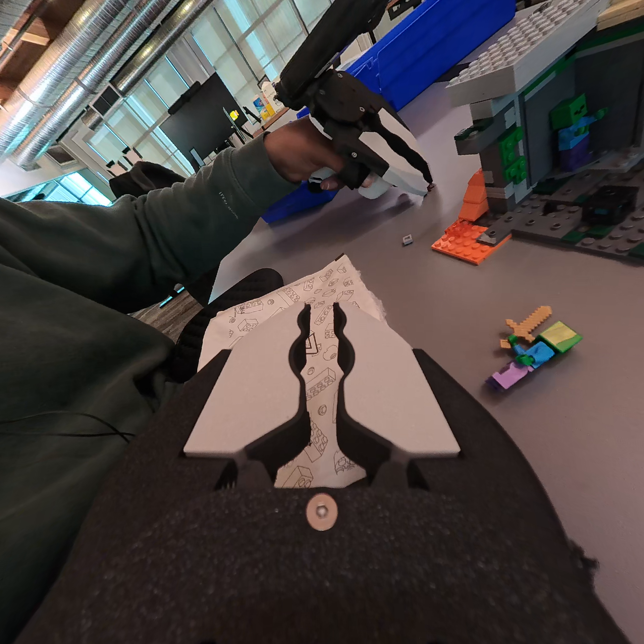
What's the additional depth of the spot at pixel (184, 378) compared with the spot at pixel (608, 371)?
approx. 20.9 centimeters
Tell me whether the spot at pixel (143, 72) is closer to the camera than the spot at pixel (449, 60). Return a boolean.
false
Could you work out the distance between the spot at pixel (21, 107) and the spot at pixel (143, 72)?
approx. 217.7 centimeters
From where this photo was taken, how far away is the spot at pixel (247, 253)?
approx. 51.8 centimeters
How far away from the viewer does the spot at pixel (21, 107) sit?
approx. 368.4 centimeters
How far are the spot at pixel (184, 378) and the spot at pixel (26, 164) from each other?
approx. 669.7 centimeters
